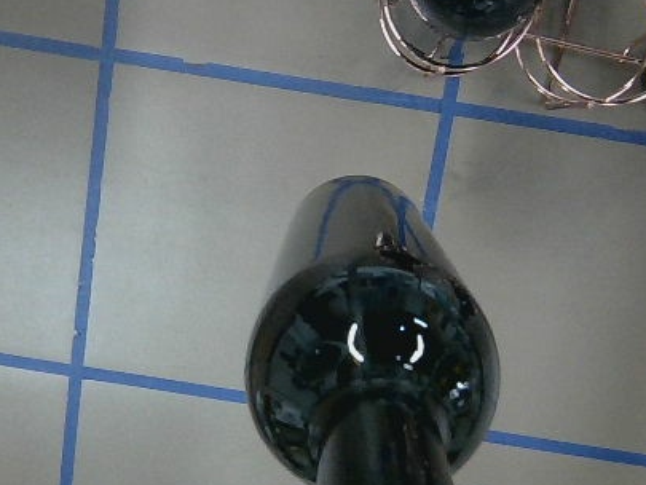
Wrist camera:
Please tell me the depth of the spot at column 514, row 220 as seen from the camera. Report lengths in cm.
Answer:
53.5
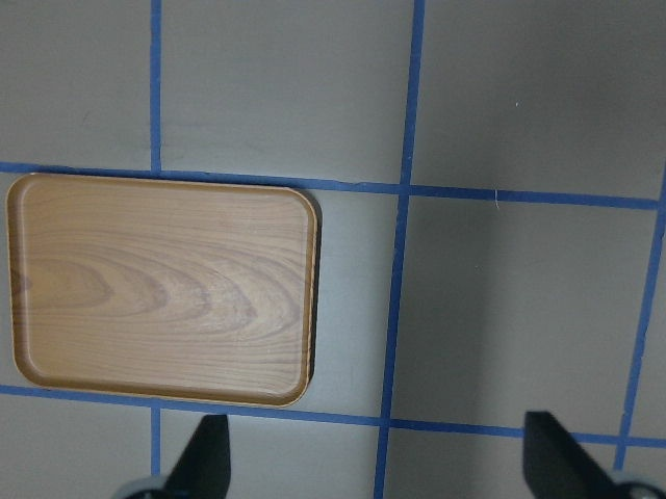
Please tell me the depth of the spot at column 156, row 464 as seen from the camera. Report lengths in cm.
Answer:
52.4
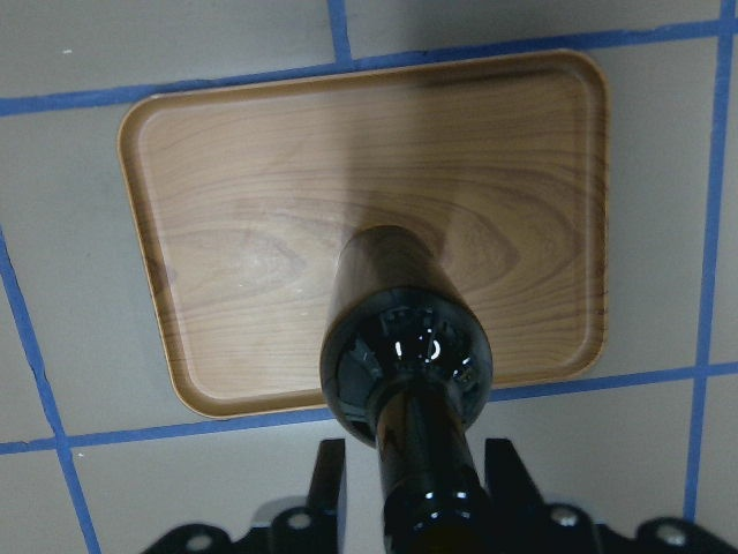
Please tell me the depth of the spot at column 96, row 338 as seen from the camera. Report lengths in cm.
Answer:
37.7
